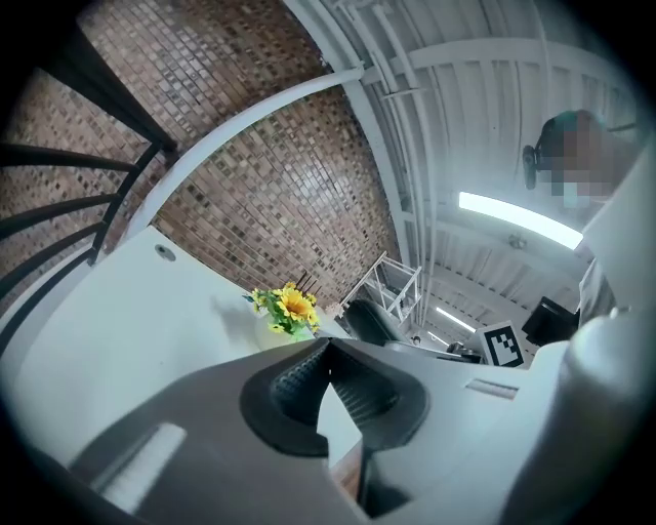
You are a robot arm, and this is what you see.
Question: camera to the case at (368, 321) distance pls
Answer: 20.9 cm

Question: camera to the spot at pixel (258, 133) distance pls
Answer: 82.9 cm

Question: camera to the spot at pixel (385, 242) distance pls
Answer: 221.7 cm

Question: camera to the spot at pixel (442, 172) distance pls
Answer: 150.8 cm

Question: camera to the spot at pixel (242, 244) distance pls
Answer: 107.8 cm

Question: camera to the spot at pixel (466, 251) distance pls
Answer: 211.2 cm

